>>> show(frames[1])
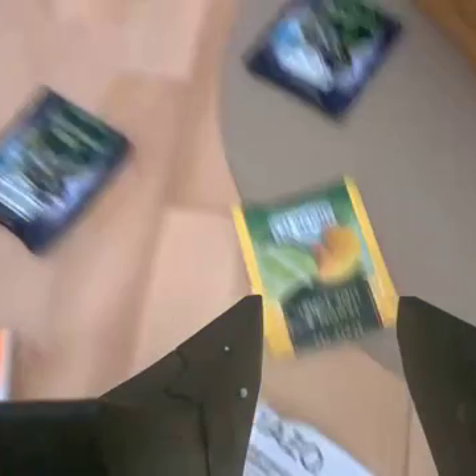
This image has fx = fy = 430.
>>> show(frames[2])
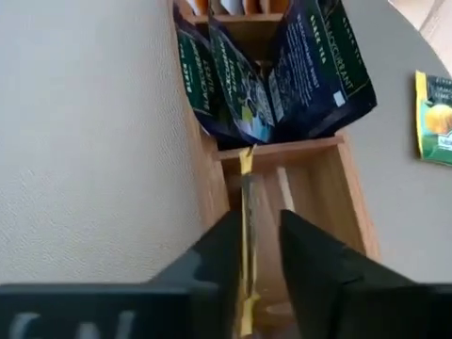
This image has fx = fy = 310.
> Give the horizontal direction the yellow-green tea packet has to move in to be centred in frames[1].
left
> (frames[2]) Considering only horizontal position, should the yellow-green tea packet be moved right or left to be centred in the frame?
left
